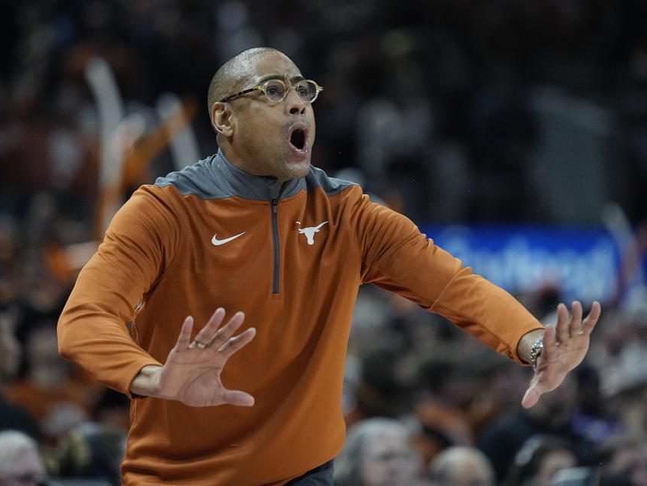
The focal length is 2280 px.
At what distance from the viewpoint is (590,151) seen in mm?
26561

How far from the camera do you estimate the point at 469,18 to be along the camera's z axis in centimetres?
2841

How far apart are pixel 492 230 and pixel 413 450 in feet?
42.2

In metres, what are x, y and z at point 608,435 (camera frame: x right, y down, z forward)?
(1.94, 1.31, 15.52)

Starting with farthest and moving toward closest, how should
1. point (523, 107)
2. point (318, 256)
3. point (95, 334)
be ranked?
point (523, 107)
point (318, 256)
point (95, 334)

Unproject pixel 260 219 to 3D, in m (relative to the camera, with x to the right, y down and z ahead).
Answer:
(-0.19, -0.07, 7.04)

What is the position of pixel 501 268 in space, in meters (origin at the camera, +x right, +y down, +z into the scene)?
(1.90, 0.27, 24.39)

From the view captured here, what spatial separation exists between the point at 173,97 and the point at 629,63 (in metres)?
7.39

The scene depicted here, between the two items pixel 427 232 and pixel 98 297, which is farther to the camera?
pixel 427 232

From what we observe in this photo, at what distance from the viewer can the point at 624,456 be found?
11640 mm

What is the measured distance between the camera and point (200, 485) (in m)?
6.80

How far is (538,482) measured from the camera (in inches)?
442

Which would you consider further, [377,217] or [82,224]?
[82,224]

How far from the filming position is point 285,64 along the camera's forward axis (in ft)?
23.6

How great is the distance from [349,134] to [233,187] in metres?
17.6

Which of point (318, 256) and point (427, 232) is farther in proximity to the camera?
point (427, 232)

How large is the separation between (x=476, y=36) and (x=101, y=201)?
10.6 metres

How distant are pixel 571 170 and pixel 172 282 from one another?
65.7 feet

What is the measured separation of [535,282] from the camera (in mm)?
24202

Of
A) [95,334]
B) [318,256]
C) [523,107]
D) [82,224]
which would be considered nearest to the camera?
[95,334]

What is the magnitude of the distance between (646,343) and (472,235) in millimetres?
3877

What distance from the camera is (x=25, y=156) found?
2222cm

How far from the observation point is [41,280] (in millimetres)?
18767
